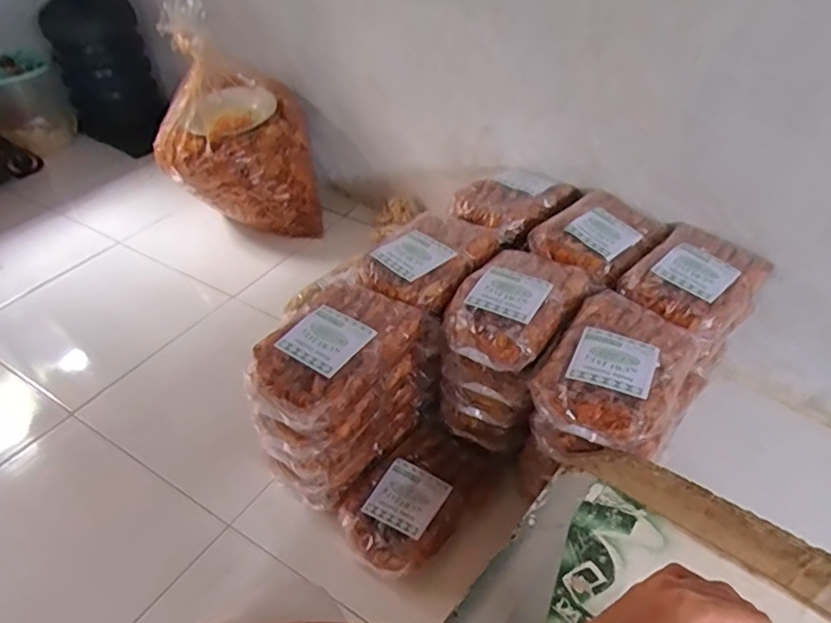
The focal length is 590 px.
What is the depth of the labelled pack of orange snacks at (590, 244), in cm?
97.3
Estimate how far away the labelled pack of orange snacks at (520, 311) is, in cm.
86.0
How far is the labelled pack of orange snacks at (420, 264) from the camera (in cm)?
93.5
